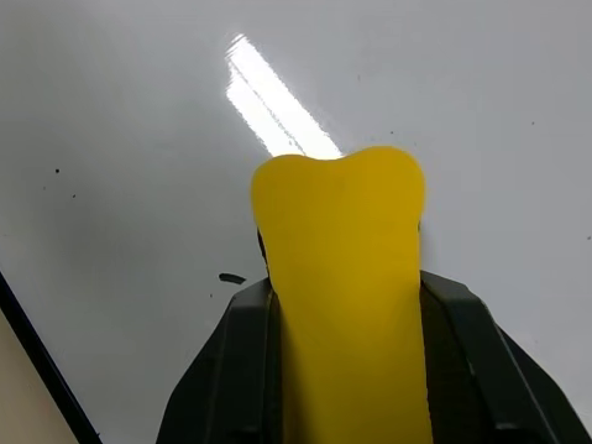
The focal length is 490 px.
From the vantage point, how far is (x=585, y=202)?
0.116 meters

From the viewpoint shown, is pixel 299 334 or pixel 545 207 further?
pixel 545 207

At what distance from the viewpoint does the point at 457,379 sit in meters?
0.070

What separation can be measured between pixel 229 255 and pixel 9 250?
0.185ft

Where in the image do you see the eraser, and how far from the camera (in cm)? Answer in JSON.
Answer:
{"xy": [342, 311], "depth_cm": 8.7}

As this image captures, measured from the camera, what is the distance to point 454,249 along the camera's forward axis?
11.5 centimetres

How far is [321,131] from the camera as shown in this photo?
0.125 meters

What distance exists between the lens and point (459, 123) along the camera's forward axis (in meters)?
0.123

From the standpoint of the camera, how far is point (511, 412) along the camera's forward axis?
0.061 m

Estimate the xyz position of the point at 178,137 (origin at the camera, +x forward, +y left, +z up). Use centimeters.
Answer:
(12.7, 3.0, 2.2)

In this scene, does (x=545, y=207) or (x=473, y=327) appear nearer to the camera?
(x=473, y=327)

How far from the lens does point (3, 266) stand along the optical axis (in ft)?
0.397

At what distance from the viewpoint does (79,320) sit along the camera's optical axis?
0.382ft

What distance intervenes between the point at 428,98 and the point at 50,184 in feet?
0.326

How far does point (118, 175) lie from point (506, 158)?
0.319ft

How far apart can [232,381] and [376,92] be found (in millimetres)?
87

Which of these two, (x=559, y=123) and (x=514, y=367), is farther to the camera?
(x=559, y=123)

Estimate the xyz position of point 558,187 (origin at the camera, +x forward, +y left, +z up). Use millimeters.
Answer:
(117, -63, 8)
